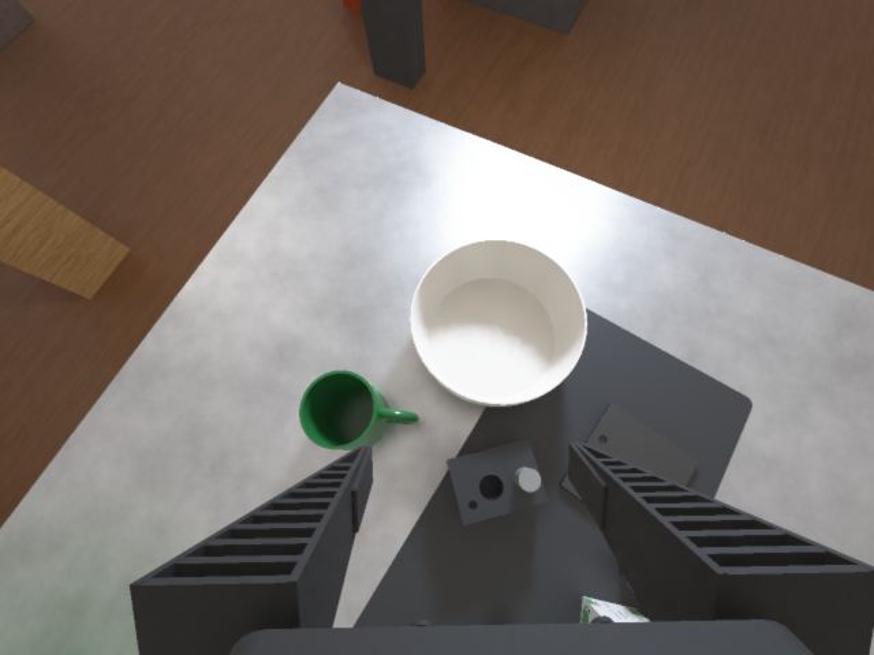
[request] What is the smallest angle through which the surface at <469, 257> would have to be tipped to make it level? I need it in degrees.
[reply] 84
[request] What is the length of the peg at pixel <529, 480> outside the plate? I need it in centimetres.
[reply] 2.5
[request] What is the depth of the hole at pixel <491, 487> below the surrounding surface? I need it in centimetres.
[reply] 4.4
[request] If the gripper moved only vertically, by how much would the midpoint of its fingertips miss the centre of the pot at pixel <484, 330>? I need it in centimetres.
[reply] 14.1
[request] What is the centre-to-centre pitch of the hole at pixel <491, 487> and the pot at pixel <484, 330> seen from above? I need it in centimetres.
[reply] 16.3
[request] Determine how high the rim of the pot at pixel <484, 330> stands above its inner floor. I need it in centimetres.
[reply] 6.9
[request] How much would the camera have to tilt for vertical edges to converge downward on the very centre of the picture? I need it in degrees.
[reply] 18
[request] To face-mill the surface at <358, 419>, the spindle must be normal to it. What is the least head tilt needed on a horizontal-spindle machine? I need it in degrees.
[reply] 90
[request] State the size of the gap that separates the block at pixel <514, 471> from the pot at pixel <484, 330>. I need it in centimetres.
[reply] 3.4
